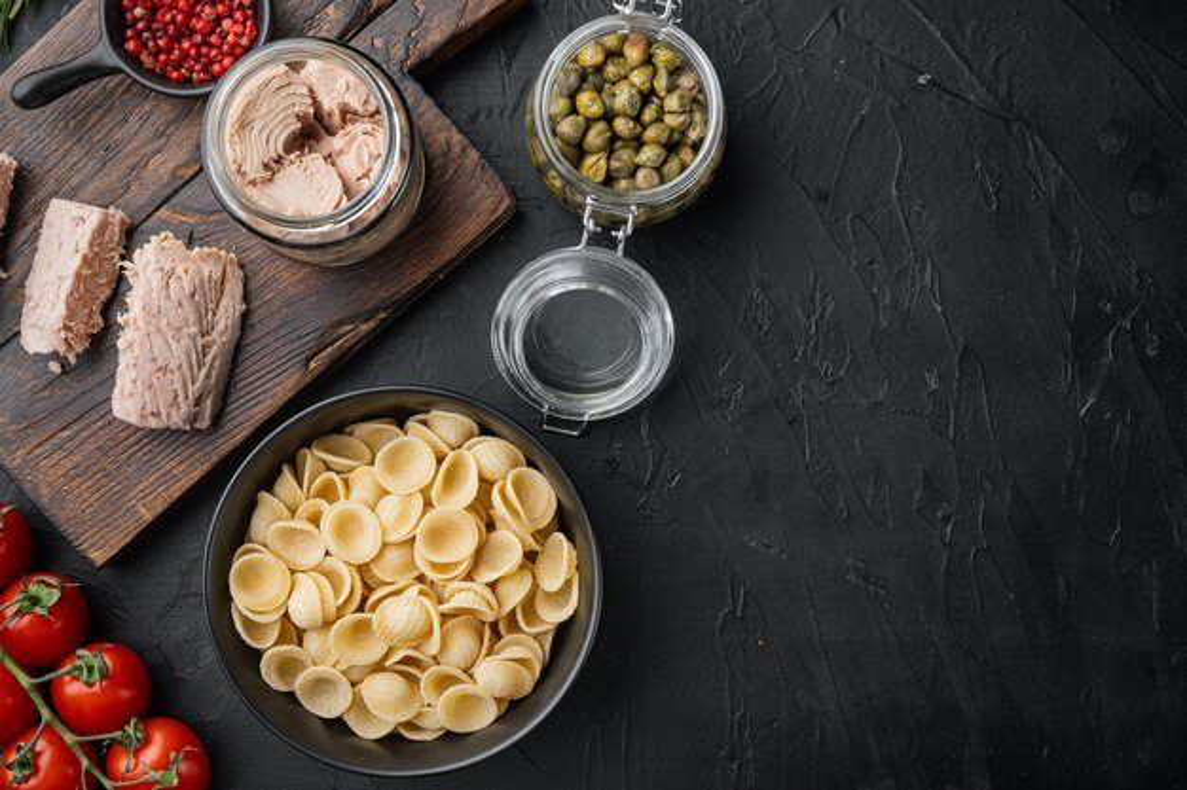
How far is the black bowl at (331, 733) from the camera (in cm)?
76.9
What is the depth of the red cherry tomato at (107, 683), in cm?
78.5
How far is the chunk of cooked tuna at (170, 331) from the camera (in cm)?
77.9
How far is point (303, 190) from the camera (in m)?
0.752
